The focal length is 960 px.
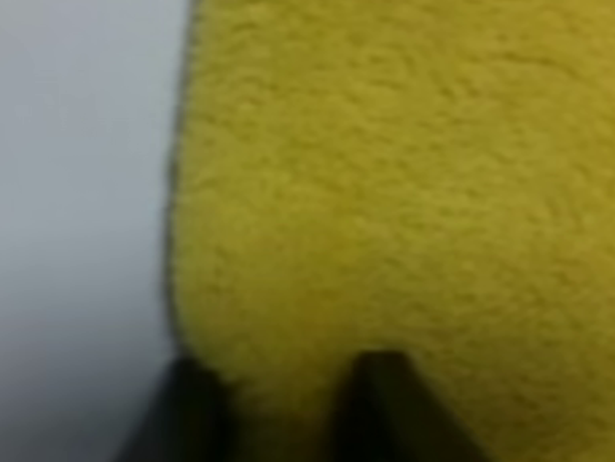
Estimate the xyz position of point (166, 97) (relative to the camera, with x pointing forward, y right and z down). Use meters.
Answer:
(0.107, -0.016, -0.015)

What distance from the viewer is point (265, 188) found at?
0.352ft

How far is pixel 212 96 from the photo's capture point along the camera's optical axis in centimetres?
10.4

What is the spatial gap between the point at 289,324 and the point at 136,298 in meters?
0.02

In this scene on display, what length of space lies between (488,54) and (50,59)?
48mm

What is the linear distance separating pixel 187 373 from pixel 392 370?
0.02 metres

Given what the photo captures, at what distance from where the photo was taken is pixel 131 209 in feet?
0.36

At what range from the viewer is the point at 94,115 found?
10.7 cm

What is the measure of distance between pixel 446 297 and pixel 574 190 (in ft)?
0.06

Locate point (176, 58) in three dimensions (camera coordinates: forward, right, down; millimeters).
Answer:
(106, -15, -19)

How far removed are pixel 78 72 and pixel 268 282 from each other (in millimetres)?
32

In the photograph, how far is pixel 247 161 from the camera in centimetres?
10.6

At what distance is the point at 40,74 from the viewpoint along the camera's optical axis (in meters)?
0.10

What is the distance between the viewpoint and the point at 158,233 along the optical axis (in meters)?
0.11

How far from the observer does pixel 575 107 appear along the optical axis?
109 mm

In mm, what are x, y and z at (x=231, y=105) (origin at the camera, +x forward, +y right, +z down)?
(105, -8, -14)

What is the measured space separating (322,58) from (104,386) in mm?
48

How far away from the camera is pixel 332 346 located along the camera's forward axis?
0.12 meters
